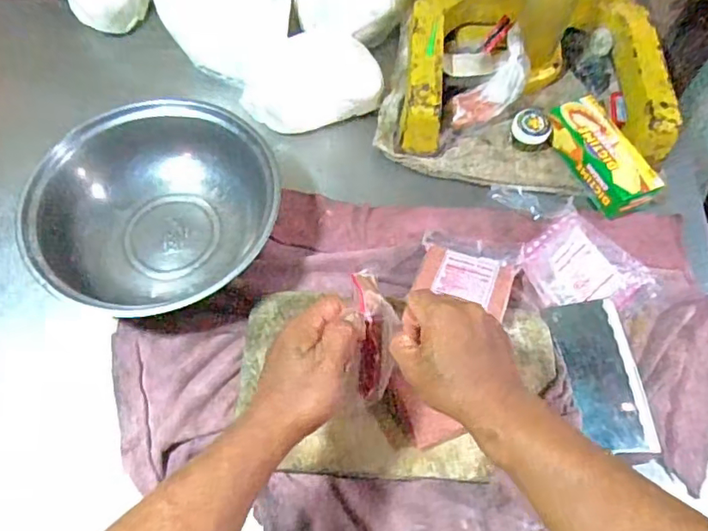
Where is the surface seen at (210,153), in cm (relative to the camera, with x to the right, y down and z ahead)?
(-17.7, -13.8, 68.0)

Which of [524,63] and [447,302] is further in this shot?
[524,63]

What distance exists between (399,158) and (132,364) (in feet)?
1.357

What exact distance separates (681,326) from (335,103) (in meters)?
0.508

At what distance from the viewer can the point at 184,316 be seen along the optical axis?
63.4 cm

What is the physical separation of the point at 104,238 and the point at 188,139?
0.155m

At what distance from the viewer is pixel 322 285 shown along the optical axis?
66.5 centimetres

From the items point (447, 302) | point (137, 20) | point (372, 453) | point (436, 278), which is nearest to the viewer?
point (447, 302)

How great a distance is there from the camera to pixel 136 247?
670 millimetres

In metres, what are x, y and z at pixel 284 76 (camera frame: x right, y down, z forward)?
(-0.097, -0.265, 0.779)

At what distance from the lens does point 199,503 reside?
1.171 feet

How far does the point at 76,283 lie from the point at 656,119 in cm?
73.3

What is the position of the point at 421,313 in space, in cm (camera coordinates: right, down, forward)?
(5.5, 3.9, 45.4)

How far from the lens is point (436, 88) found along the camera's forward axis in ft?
2.335

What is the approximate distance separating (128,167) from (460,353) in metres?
0.459

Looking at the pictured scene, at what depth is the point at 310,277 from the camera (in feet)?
2.188

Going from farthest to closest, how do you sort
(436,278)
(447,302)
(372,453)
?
1. (436,278)
2. (372,453)
3. (447,302)

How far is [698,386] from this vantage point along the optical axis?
24.89 inches

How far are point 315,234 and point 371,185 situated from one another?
0.107 meters

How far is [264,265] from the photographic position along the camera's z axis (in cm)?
65.6

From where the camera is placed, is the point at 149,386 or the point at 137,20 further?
the point at 137,20

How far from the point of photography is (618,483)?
14.01 inches

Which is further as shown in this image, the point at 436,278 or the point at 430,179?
the point at 430,179
